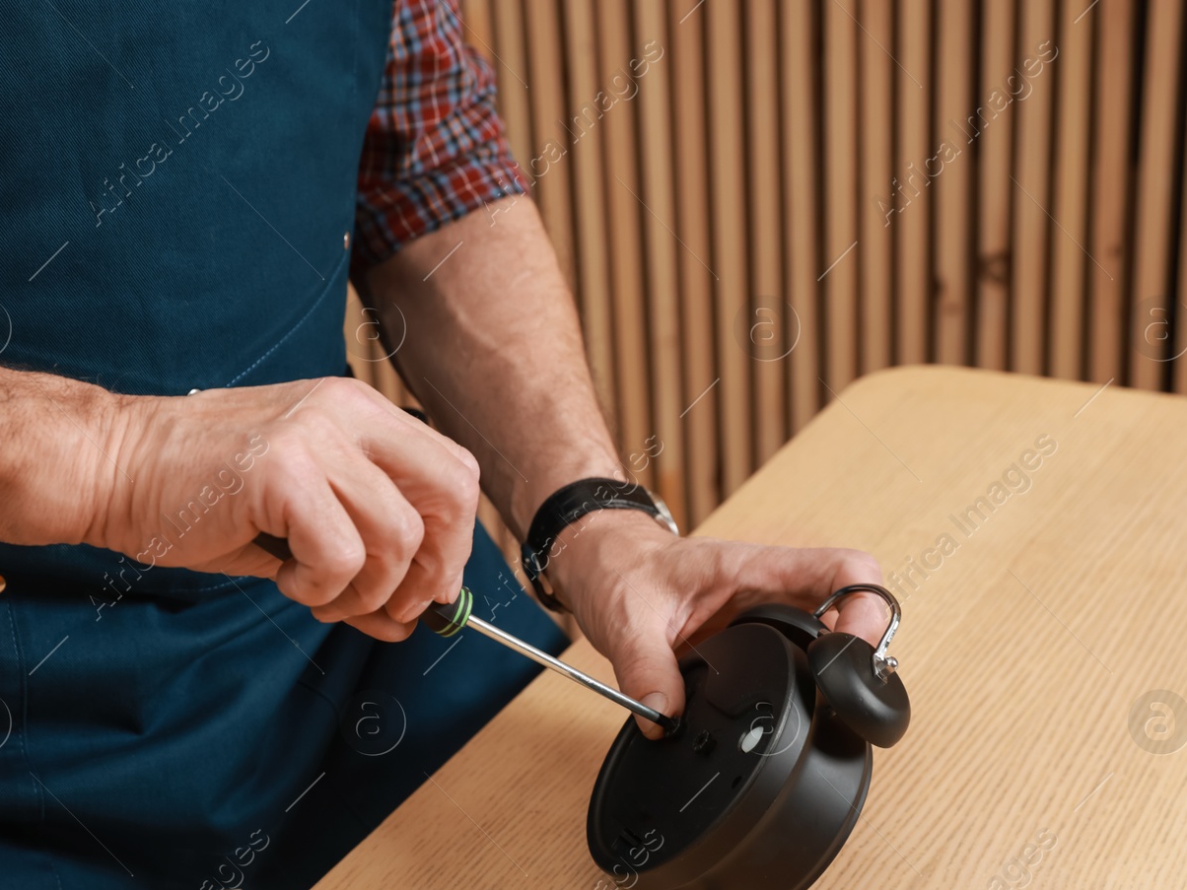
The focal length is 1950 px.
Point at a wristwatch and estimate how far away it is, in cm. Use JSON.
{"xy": [574, 512], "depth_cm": 93.6}
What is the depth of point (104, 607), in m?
0.879
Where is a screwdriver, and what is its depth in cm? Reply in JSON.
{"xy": [464, 618], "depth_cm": 79.4}
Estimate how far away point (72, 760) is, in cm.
86.6
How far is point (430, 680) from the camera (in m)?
0.979
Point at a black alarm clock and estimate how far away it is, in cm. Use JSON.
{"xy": [750, 765], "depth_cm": 71.1}
